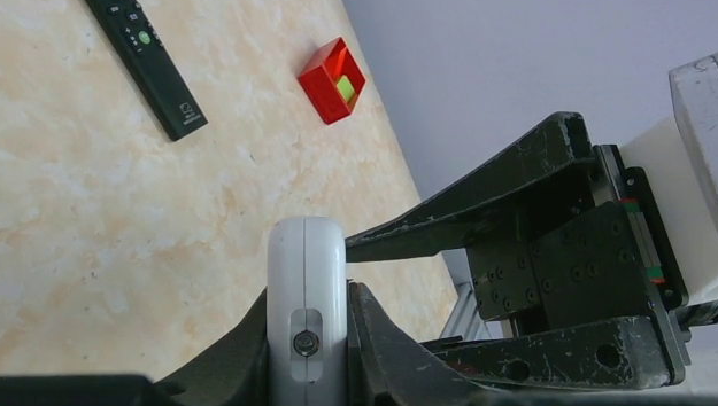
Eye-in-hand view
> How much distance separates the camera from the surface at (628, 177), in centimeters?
roughly 18.3 cm
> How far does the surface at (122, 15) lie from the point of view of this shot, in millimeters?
roughly 330 mm
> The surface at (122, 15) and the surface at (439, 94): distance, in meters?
roughly 0.538 m
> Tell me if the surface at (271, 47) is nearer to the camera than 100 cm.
yes
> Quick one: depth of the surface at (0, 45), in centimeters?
roughly 25.9 cm
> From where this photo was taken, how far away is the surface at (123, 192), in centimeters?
roughly 30.0 cm
